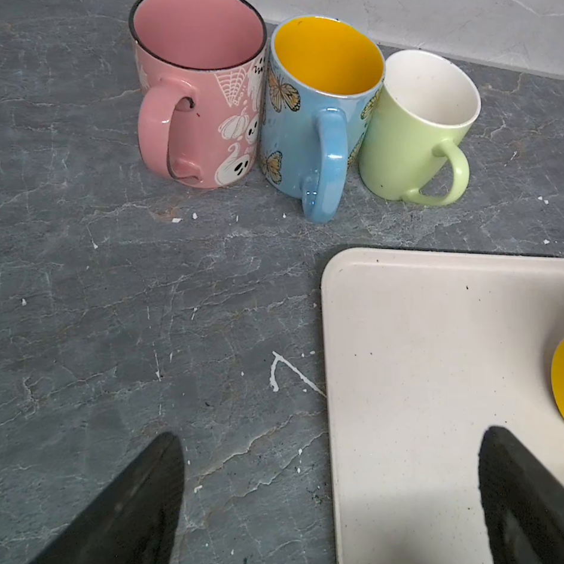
Going straight to the green mug at (427, 84) from the blue butterfly mug at (328, 64), does the wrist move toward the image's left or right side? right
If the blue butterfly mug at (328, 64) is nudged a bit to the left in the camera view, does the horizontal gap between it and the green mug at (427, 84) shrink? no
